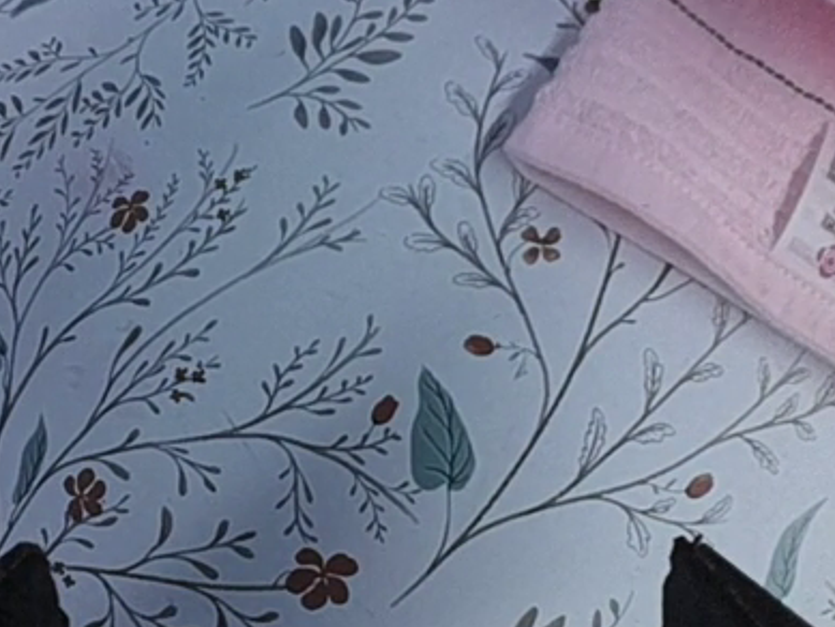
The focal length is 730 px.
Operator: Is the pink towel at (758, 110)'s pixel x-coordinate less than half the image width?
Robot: no
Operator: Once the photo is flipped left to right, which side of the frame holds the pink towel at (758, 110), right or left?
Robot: left
